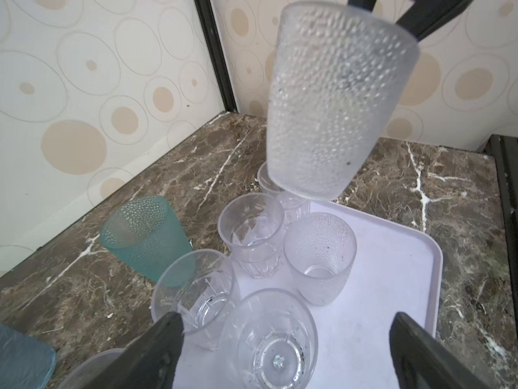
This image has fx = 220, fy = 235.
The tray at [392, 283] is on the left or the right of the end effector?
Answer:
right
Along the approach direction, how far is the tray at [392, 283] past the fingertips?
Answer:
15.1cm
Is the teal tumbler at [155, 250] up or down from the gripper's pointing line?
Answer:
down
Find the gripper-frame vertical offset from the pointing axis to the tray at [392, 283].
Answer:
down by 13.8cm
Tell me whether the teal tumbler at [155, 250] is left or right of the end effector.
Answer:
left
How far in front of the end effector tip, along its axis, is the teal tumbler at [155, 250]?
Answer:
15.0cm
